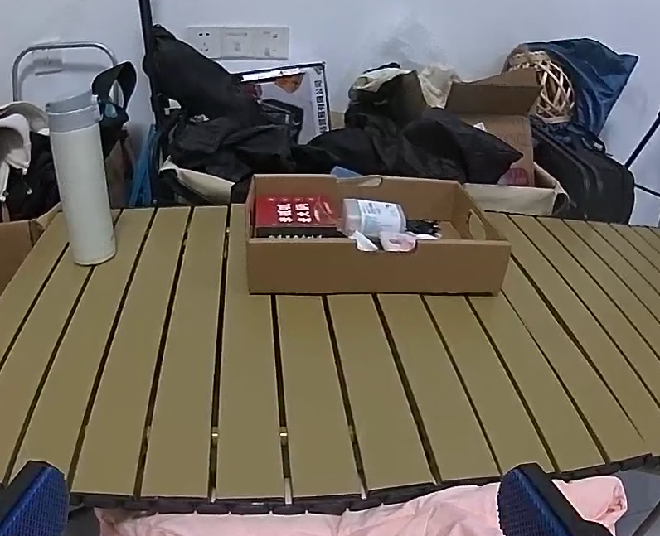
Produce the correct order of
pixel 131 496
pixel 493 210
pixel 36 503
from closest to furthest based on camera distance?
pixel 36 503 < pixel 131 496 < pixel 493 210

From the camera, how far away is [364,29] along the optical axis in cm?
118.6

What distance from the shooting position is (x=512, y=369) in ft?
1.653

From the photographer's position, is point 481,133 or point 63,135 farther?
point 481,133

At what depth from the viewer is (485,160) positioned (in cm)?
84.8

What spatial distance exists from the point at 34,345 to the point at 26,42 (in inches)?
39.61

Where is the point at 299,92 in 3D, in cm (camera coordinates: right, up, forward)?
(-6.5, 41.7, 116.2)

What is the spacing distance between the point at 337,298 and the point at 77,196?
1.113 ft

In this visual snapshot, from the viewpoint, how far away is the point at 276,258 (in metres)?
0.557

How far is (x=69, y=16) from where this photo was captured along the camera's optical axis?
3.456 ft

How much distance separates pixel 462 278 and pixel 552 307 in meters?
0.135

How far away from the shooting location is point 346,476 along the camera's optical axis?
0.377 meters

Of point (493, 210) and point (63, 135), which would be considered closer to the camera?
point (63, 135)

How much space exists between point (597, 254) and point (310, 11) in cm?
86.7

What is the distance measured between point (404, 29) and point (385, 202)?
0.698 meters

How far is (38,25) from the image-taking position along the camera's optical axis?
1045 mm

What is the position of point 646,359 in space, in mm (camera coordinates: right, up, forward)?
(392, -100, 535)

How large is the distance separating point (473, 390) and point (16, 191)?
752 millimetres

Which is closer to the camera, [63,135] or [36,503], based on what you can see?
[36,503]

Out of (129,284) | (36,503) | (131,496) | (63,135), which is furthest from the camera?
(129,284)

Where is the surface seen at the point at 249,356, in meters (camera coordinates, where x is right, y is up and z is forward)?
(-0.078, -0.087, 0.492)

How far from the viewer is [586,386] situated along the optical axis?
48.7 centimetres

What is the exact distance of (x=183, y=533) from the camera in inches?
12.77
